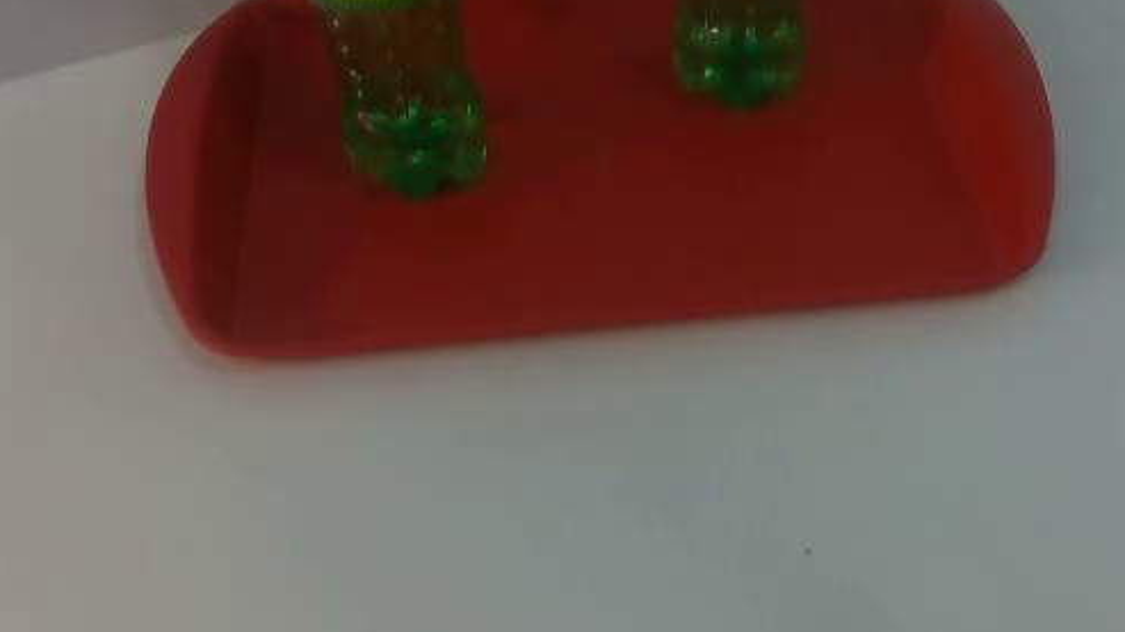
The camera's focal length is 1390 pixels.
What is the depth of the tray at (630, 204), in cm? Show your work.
Real span ≈ 37.9 cm
Edge pixels: (146, 189), (1046, 102)
Span in the image = √((1046 - 146)² + (189 - 102)²) = 904 px
Depth = focal length × real span / span in the image = 1390 × 37.9 / 904 = 58.3 cm
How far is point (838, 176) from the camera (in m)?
0.617
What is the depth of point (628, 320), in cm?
55.5
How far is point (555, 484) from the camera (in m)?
0.510
